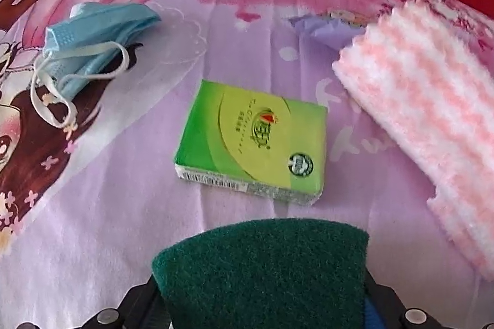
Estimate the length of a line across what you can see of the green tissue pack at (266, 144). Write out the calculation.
True size ≈ 6.3 cm
Opposite edges: (185, 127), (325, 157)
Size in the image = √((325 − 185)² + (157 − 127)²) = 143 px
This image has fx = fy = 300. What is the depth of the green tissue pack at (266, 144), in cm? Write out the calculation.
Distance from the camera = focal length × true size / size in the image = 300 × 6.3 / 143 = 13.2 cm
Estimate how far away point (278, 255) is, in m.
0.093
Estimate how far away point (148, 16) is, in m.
0.167
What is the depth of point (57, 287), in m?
0.115
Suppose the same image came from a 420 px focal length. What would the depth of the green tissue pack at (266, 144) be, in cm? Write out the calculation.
Distance from the camera = focal length × true size / size in the image = 420 × 6.3 / 143 = 18.5 cm
